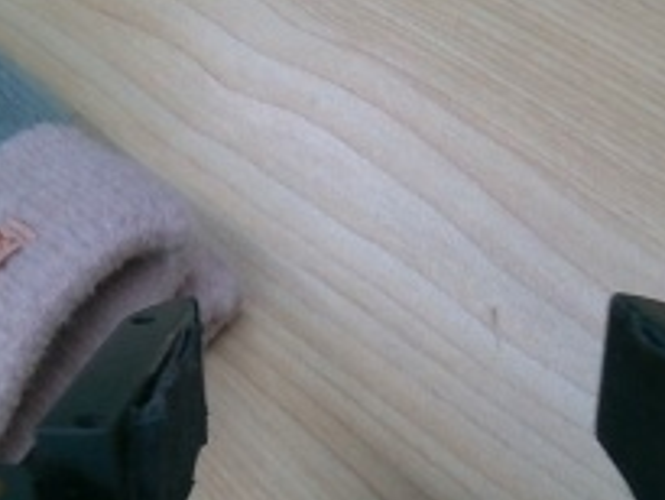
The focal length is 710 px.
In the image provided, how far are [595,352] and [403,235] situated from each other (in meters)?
0.052

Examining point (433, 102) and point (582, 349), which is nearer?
point (582, 349)

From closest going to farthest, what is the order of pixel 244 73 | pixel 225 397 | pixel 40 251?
pixel 40 251 → pixel 225 397 → pixel 244 73

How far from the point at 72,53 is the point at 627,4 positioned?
157mm

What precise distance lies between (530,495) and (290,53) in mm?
131

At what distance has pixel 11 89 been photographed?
19.3 centimetres

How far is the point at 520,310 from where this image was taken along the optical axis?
0.528 feet

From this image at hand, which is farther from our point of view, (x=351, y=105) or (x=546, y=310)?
(x=351, y=105)

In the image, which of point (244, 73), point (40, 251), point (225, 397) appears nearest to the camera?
point (40, 251)

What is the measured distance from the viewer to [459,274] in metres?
0.166

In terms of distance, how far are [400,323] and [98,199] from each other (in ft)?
0.231

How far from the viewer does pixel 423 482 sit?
0.475 feet

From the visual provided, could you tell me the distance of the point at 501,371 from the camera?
0.508 ft

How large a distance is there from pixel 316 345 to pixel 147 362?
0.080 metres

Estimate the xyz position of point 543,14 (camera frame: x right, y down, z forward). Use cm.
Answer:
(5.9, -6.5, 20.0)

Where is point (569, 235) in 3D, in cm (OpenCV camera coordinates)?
(5.7, -0.3, 16.9)

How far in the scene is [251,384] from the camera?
15.7cm

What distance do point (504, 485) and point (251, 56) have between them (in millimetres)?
131

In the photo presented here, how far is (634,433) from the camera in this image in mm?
90

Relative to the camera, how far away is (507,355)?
0.156 metres

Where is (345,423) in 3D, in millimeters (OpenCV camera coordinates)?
(3, 38, 152)

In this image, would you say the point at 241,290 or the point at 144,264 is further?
the point at 241,290

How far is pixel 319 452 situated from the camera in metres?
0.149
